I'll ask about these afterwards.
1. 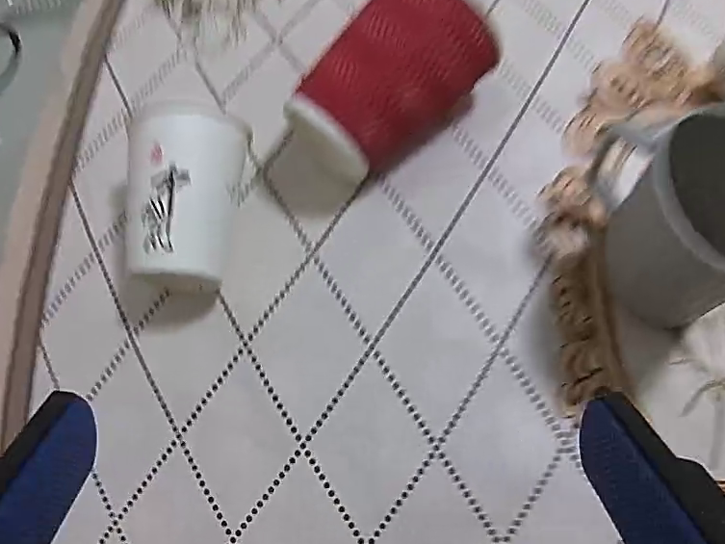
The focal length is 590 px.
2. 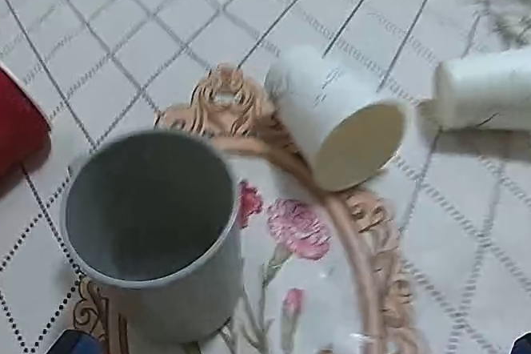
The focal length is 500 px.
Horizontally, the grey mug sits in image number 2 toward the left.
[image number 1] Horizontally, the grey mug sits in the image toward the right.
